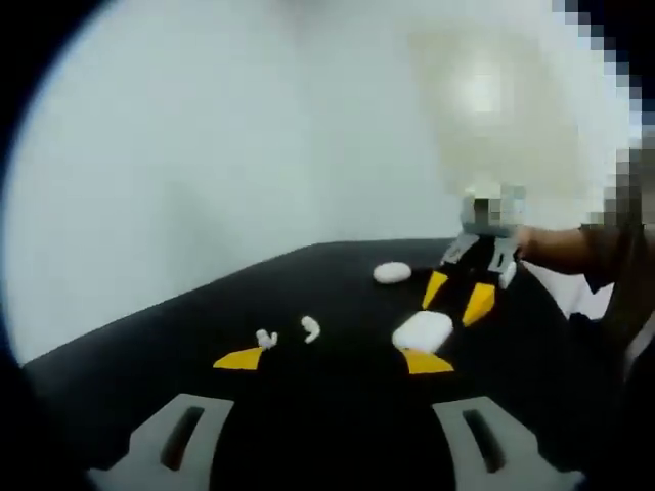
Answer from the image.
In this picture, how far from the camera is the white case at (422,329)?
=> 17 centimetres
What depth does the camera see the pale wall at (206,133) at?
=> 44 centimetres
What distance is there between the white case at (422,329) and the pale wall at (206,133)?
=> 63 centimetres
The point at (205,134) from the point at (409,196), distance?
=> 66 centimetres
camera distance: the point at (205,134) less than the point at (405,215)?
=> yes
how far away is the point at (307,82) from the point at (405,215)
=> 69 centimetres
